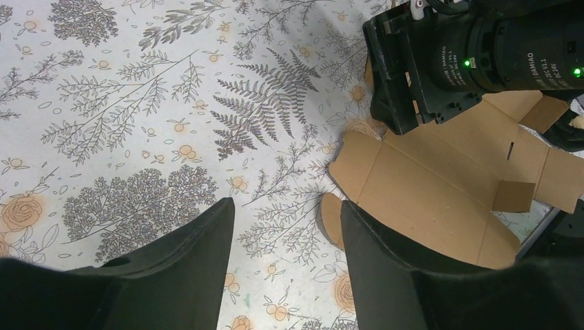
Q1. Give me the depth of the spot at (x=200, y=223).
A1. 10.8 centimeters

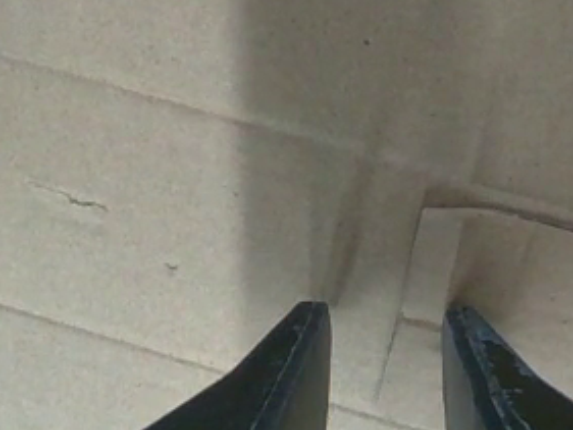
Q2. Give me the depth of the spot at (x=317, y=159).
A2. 14.4 centimeters

